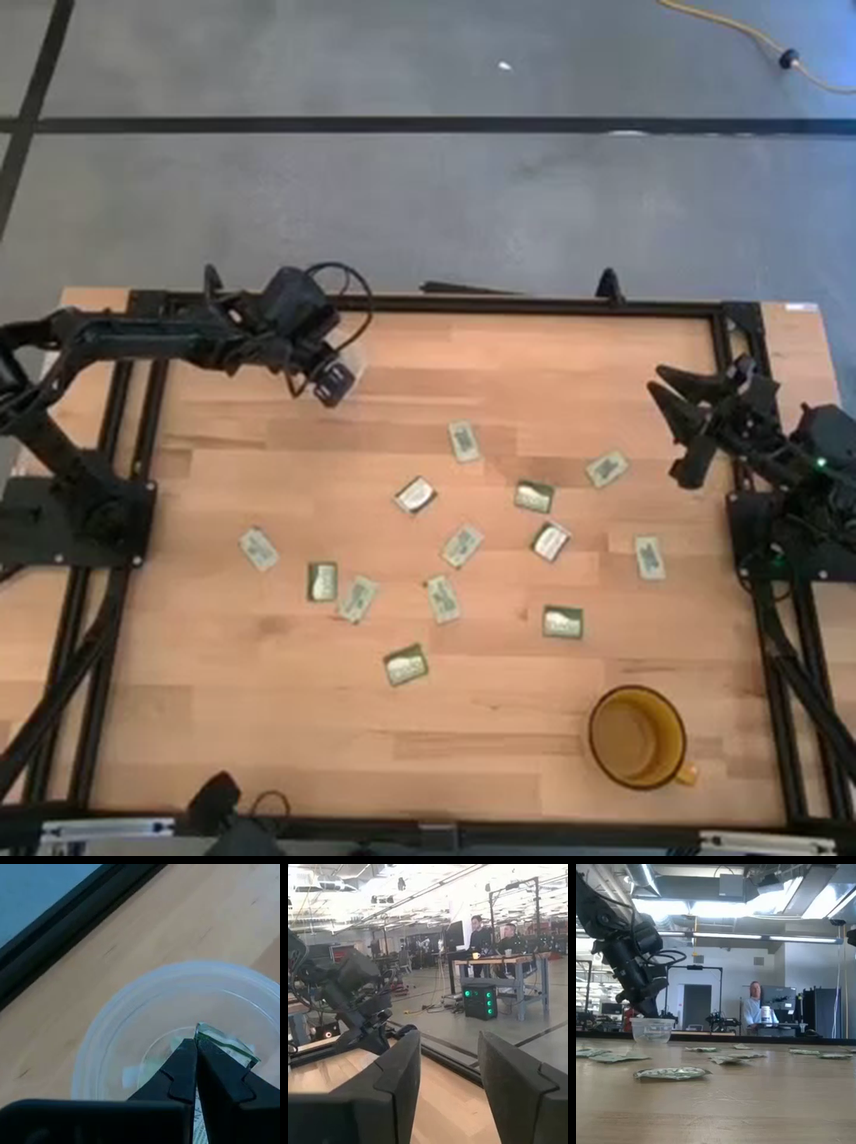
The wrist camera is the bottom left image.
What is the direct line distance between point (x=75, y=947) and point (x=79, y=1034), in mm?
63
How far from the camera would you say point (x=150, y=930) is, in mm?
181
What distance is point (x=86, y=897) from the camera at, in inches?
7.2
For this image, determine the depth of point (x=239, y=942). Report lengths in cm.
17.2
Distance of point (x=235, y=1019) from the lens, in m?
0.157
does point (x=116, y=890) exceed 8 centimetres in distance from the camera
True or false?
true
